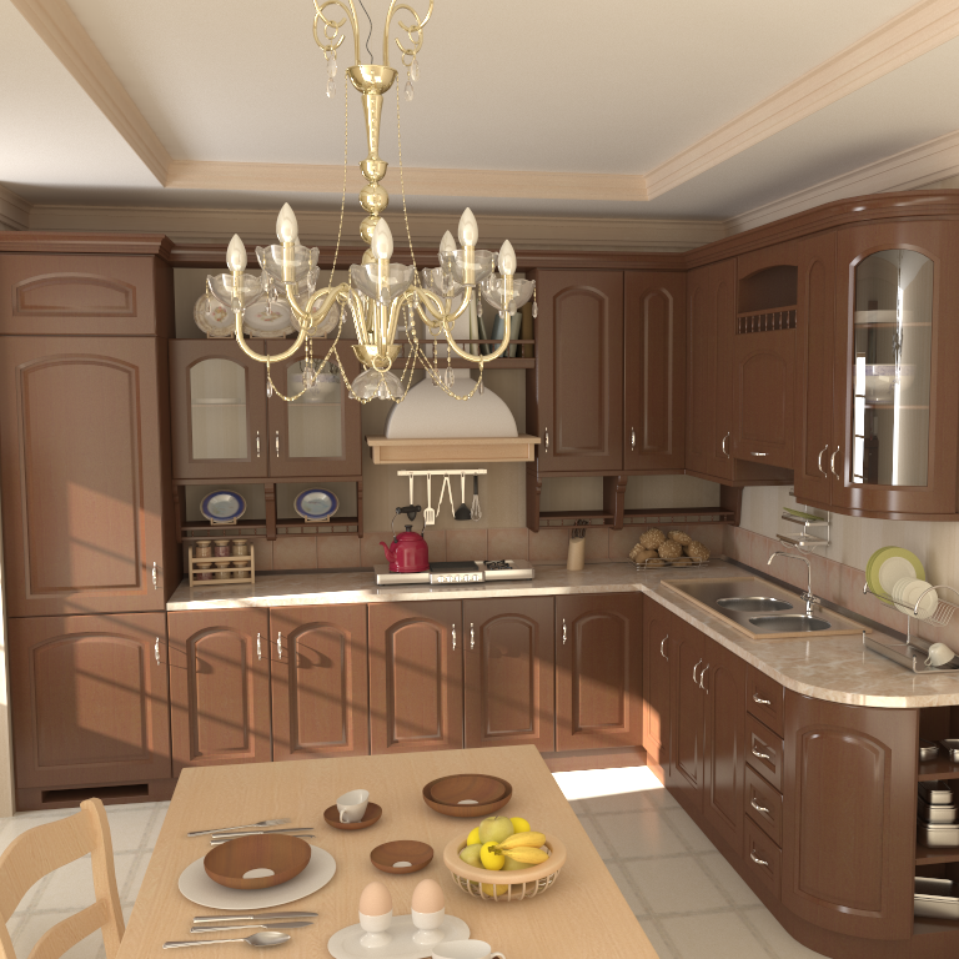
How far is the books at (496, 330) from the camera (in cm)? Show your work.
Edge pixels: (499, 313), (494, 340)
Physical size: about 12.6 cm
Size in pixels = sqrt((499 - 494)^2 + (340 - 313)^2) = 27 px
Focal length: about 1110 px
Distance from the camera = focal length * physical size / size in pixels = 1110 * 12.6 / 27 = 518.0 cm
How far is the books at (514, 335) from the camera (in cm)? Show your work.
Edge pixels: (519, 310), (515, 357)
Physical size: about 21.7 cm
Size in pixels = sqrt((519 - 515)^2 + (357 - 310)^2) = 47 px
Distance from the camera = focal length * physical size / size in pixels = 1110 * 21.7 / 47 = 512.5 cm
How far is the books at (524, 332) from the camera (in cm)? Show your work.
Edge pixels: (529, 300), (529, 357)
Physical size: about 26.7 cm
Size in pixels = 357 - 300 = 57 px
Distance from the camera = focal length * physical size / size in pixels = 1110 * 26.7 / 57 = 519.9 cm
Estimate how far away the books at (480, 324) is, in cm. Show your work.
Edge pixels: (479, 296), (483, 355)
Physical size: about 27.4 cm
Size in pixels = sqrt((483 - 479)^2 + (355 - 296)^2) = 59 px
Distance from the camera = focal length * physical size / size in pixels = 1110 * 27.4 / 59 = 515.5 cm
